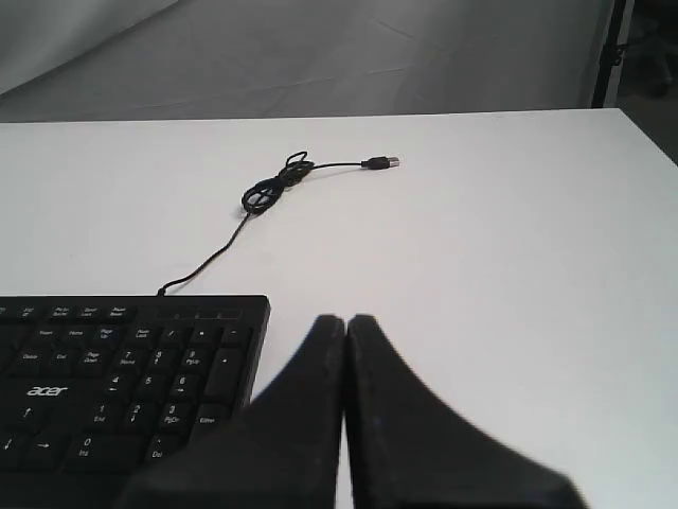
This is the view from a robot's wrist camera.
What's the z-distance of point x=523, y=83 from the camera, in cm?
about 109.0 cm
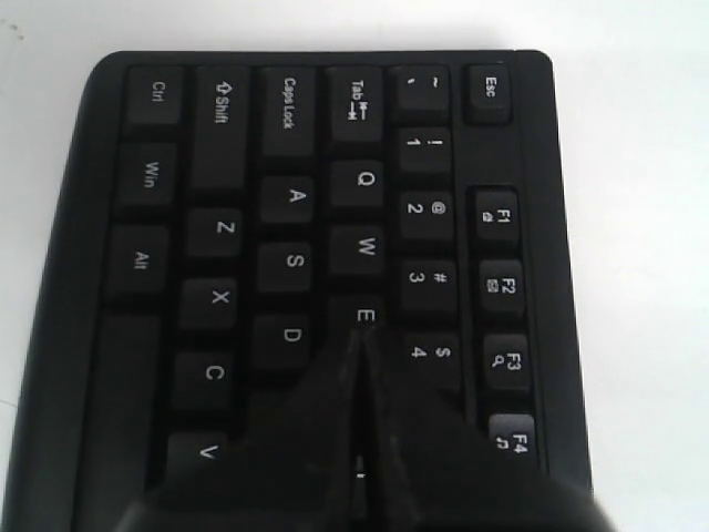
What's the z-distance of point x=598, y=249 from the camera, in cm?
about 15.9 cm
